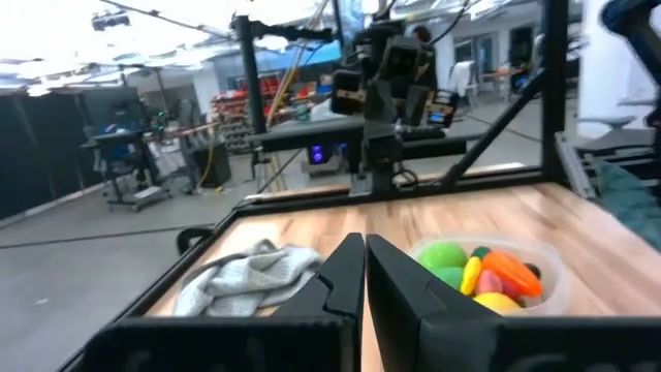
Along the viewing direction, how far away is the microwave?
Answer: No microwave in view, so I can't say.
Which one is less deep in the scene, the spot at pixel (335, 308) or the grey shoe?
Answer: I don't see the grey shoe anywhere in the frame.
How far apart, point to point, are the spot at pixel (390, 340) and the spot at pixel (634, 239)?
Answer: 55.2 cm.
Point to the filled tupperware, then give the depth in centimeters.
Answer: (485, 273), 35.5 cm
